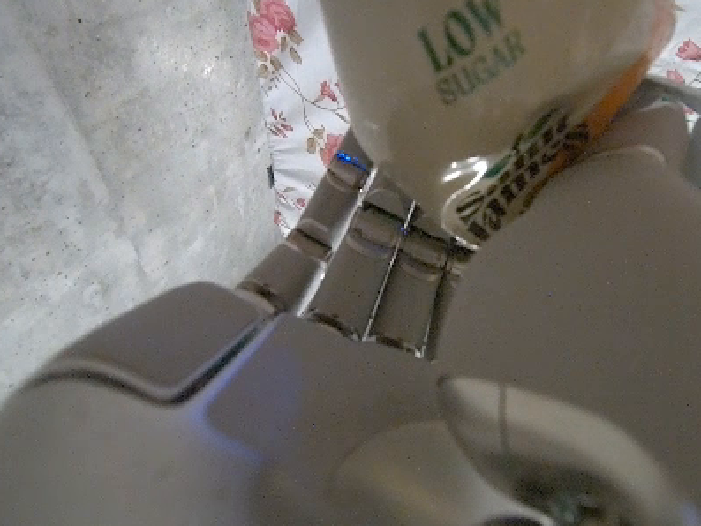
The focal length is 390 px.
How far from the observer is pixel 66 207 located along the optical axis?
0.61 m

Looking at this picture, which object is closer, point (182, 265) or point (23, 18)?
point (23, 18)

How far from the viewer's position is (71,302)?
69.1 centimetres

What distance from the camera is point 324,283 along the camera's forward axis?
0.374 ft

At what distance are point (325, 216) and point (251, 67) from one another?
0.83m

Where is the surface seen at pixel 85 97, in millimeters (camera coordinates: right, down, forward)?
(-334, -197, 558)

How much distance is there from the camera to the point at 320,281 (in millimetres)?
117

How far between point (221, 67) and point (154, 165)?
0.684 feet

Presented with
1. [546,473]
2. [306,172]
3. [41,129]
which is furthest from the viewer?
[306,172]

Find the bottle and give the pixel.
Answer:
(481, 46)

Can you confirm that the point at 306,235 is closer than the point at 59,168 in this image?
Yes

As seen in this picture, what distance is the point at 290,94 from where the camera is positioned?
626mm

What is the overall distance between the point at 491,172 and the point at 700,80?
0.42 metres

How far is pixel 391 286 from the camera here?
0.12m

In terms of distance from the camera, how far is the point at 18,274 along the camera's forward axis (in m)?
0.59

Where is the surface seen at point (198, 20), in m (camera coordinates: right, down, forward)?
(-0.237, -0.361, 0.666)

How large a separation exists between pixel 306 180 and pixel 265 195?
0.45 meters

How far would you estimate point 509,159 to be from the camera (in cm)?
8.5
